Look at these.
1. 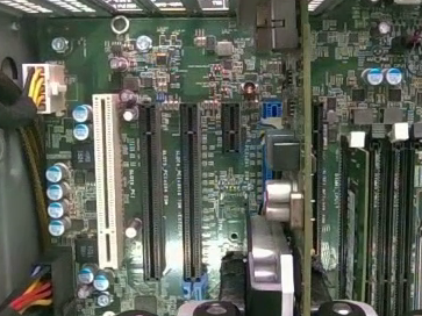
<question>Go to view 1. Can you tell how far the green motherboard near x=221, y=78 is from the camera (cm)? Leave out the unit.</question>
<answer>22.8</answer>
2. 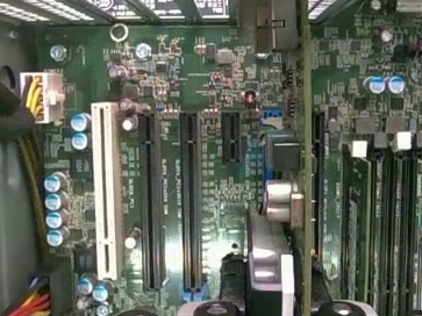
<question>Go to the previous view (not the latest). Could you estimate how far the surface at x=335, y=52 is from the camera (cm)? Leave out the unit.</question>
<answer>22.3</answer>
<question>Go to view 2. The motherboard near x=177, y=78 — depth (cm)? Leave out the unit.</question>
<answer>22.6</answer>
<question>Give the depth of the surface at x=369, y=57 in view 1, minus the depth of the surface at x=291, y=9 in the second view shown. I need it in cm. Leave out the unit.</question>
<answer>10.3</answer>
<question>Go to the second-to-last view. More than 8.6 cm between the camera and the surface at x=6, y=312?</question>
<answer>yes</answer>
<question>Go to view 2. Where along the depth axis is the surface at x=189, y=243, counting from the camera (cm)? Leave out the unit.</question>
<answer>23.7</answer>
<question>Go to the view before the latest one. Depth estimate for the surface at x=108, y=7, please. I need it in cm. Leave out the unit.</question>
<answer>20.4</answer>
